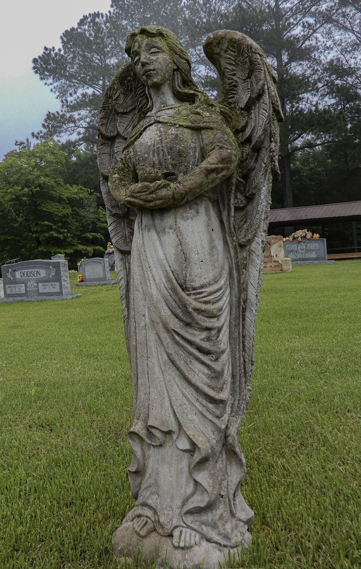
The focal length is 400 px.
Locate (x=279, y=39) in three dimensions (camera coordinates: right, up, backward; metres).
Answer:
(5.80, 14.44, -23.84)

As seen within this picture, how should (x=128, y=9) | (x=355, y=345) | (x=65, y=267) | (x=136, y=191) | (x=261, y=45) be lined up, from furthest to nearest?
(x=128, y=9) > (x=261, y=45) > (x=65, y=267) > (x=355, y=345) > (x=136, y=191)

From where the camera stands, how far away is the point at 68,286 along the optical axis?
12.6m

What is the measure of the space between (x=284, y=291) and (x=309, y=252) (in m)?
9.68

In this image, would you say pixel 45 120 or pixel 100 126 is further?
pixel 45 120

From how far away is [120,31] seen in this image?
89.0 feet

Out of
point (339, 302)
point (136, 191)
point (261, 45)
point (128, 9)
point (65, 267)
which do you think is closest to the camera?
point (136, 191)

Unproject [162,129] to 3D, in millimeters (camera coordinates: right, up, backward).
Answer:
(-84, 719, -1876)

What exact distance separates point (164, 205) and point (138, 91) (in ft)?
2.36

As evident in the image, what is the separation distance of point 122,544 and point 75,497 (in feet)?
2.46

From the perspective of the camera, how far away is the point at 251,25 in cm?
2386

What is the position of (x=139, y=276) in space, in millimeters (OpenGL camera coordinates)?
(-189, 35, -1878)

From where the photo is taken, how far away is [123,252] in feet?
6.86

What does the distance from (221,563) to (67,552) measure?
0.81 metres

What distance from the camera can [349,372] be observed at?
166 inches

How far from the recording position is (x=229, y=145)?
180 centimetres

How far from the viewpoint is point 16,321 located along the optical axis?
28.7ft

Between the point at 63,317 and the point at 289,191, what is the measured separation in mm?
21413

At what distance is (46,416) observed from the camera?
3.63 metres

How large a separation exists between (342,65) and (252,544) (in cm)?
2879

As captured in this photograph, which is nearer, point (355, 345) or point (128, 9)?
point (355, 345)

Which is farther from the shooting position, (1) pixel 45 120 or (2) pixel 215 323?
(1) pixel 45 120

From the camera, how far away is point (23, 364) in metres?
5.33
